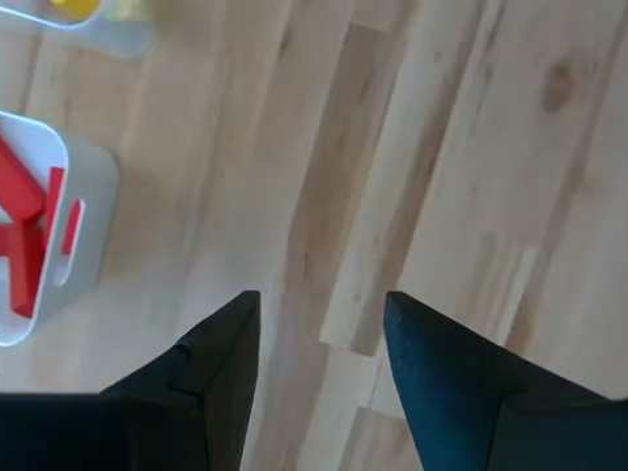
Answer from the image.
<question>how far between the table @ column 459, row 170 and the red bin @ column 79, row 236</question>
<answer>Roughly 26.8 cm in a straight line.</answer>
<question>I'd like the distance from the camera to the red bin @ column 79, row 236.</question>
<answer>Approximately 27.3 cm.</answer>
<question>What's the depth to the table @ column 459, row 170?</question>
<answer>About 31.1 cm.</answer>
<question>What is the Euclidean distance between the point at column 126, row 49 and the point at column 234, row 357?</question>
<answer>~29.3 cm</answer>
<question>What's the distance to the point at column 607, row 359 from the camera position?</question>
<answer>It's 32.0 cm away.</answer>
